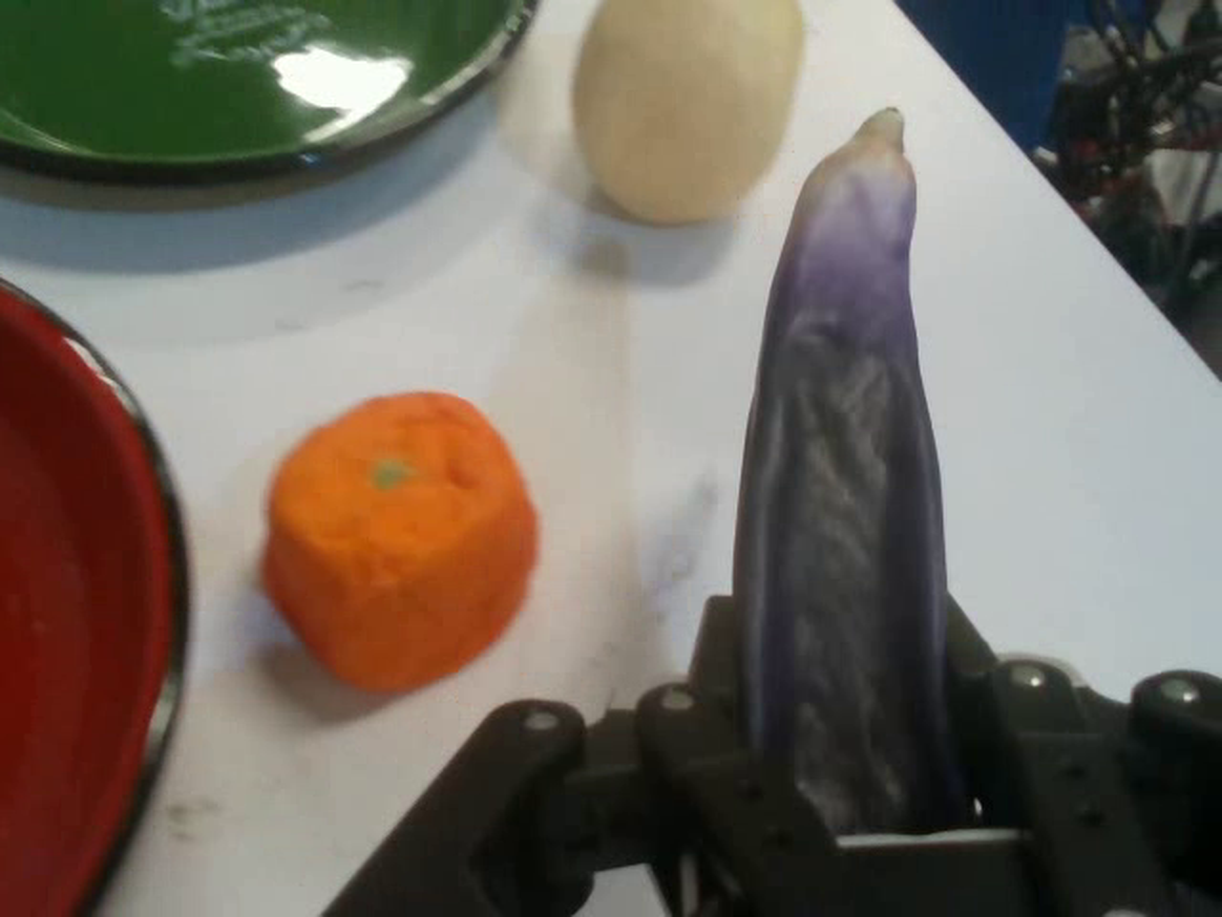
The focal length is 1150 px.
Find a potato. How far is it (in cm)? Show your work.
Pixel: (686, 96)
Opposite edges: (571, 112), (791, 112)
Apparent size = 791 - 571 = 220 px
Actual size ≈ 6.4 cm
Depth = focal length · actual size / apparent size = 1150 · 6.4 / 220 = 33.5 cm
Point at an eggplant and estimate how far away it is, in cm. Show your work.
Pixel: (841, 556)
Opposite edges: (742, 485), (938, 466)
Apparent size = √((938 - 742)² + (485 - 466)²) = 197 px
Actual size ≈ 2.9 cm
Depth = focal length · actual size / apparent size = 1150 · 2.9 / 197 = 16.9 cm
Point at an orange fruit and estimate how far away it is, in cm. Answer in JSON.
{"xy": [401, 535], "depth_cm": 24.3}
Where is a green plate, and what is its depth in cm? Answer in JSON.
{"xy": [251, 96], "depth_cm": 37.5}
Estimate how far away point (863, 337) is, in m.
0.179
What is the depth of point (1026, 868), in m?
0.106
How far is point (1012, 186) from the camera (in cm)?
40.6
